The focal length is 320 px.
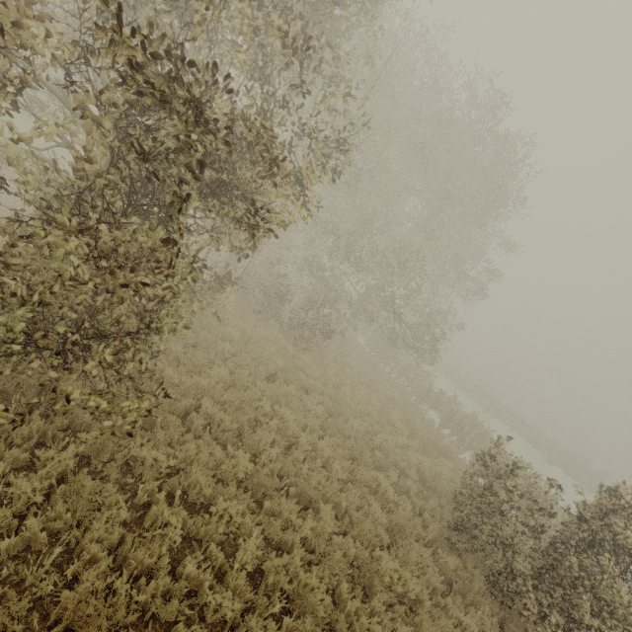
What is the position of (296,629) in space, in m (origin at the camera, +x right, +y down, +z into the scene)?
(-0.27, 4.38, 4.41)

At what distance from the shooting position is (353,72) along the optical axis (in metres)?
8.20

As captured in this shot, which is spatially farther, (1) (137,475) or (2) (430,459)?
(2) (430,459)

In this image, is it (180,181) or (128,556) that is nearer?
(180,181)

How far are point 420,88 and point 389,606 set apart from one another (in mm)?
18968

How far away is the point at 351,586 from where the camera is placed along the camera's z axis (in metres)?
5.54

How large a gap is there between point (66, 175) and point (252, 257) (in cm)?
912

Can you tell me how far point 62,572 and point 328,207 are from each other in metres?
18.0

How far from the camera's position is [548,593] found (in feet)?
22.4

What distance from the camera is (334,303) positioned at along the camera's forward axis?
16.7 m

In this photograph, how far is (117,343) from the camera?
4.54 m

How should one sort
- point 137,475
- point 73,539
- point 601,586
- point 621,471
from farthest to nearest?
1. point 621,471
2. point 601,586
3. point 137,475
4. point 73,539

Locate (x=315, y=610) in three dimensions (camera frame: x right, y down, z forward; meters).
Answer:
(-0.01, 4.30, 4.61)

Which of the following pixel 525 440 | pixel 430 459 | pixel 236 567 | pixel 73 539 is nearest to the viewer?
pixel 73 539

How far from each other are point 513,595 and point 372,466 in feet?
12.9

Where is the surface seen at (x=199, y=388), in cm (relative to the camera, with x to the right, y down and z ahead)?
(-272, 170, 740)

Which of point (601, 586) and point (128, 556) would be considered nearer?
point (128, 556)

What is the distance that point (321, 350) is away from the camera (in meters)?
15.9

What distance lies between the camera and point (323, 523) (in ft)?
20.3

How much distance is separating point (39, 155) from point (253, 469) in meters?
8.59

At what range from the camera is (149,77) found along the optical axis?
352cm

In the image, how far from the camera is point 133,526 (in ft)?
15.0
